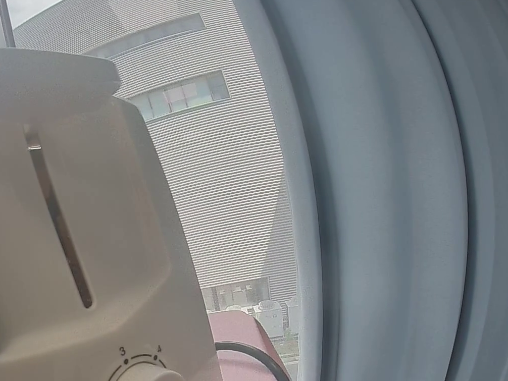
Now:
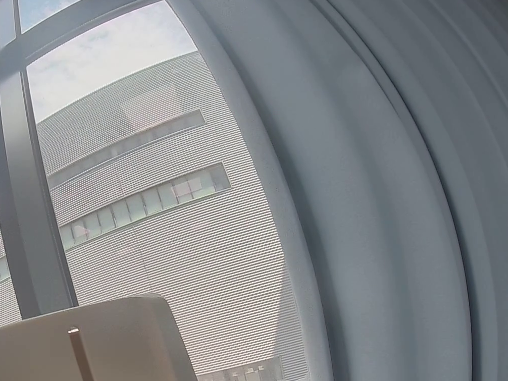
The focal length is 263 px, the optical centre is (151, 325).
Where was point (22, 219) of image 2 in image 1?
out of view
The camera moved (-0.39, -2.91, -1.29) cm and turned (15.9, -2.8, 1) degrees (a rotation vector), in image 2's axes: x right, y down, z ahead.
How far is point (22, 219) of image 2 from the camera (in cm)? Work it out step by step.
Same point in image 1: out of view, so can't triangulate
Estimated depth ≈ 54.5 cm
